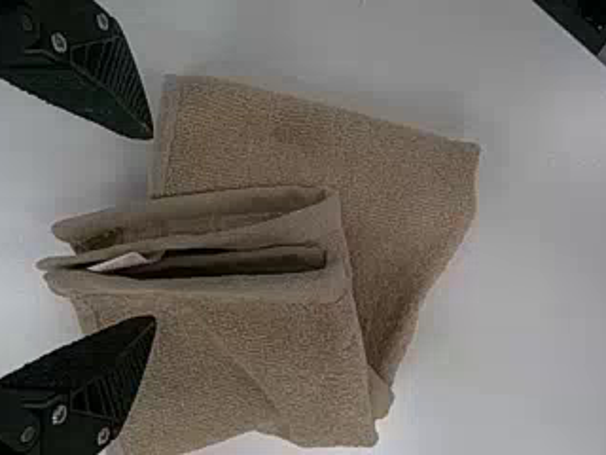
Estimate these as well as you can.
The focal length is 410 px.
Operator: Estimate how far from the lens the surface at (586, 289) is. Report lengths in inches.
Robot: Roughly 11.3 in from the viewpoint.
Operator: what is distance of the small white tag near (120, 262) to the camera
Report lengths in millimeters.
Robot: 208 mm.
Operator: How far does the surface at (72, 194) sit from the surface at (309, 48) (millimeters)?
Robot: It's about 157 mm.
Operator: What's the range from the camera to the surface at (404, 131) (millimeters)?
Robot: Roughly 226 mm from the viewpoint.
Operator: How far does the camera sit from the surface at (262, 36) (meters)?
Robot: I'd say 0.216 m.
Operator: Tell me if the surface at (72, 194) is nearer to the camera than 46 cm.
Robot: Yes.
